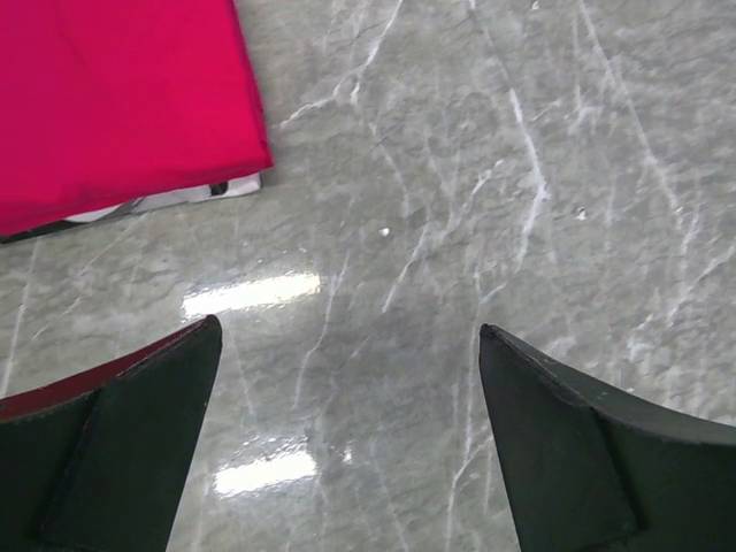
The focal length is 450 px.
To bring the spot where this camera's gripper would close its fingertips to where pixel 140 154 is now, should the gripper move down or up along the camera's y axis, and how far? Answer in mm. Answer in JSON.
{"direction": "up", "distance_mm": 100}

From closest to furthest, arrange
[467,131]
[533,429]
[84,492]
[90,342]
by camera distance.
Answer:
[84,492], [533,429], [90,342], [467,131]

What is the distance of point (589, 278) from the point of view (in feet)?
1.293

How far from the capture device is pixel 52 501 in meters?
0.071

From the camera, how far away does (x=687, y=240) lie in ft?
1.338

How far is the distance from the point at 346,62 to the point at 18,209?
0.879 ft

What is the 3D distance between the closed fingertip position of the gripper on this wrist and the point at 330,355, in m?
0.220

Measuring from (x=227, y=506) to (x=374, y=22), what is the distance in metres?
0.417

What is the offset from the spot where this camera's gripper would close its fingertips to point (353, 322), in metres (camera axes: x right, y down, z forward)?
(-0.004, 0.018, 0.219)

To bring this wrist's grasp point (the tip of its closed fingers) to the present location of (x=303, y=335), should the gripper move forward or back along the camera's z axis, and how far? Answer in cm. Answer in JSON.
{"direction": "forward", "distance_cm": 21.3}

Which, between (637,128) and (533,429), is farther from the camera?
(637,128)

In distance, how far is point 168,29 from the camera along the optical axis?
30.3 centimetres

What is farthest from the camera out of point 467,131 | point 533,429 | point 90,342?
point 467,131

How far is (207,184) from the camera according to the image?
0.345 metres

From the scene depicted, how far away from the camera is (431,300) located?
0.376 m

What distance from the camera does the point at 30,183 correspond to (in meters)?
0.285

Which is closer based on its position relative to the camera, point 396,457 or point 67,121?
point 67,121

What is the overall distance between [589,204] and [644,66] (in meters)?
0.146

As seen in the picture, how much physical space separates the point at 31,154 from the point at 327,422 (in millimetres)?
278

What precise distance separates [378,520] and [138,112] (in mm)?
351

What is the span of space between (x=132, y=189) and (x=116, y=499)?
26.2 centimetres

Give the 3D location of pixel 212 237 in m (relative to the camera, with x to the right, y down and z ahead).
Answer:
(-0.123, -0.033, 0.359)

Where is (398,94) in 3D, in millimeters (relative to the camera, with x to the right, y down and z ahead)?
(28, -158, 386)

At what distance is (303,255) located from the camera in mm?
367

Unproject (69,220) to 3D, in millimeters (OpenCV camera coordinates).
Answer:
(-219, -43, 329)

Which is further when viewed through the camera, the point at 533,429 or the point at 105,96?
the point at 105,96

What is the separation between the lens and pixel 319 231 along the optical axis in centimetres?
37.0
